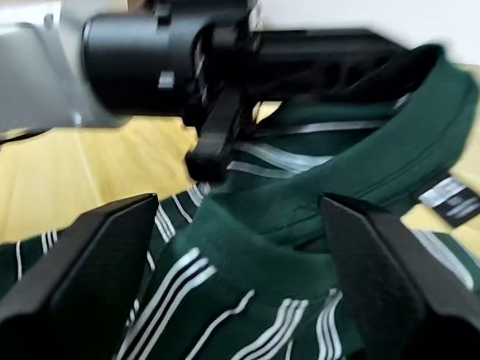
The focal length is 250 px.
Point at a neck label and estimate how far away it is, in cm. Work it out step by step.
Pixel: (451, 198)
Endpoints: (434, 186), (473, 217)
Apparent size = √((473 − 434)² + (217 − 186)²) = 50 px
Real size ≈ 1.8 cm
Distance from the camera = focal length × real size ÷ apparent size = 250 × 1.8 ÷ 50 = 9.0 cm
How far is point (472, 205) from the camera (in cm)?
9.2
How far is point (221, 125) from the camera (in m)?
0.09
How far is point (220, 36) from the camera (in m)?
0.10
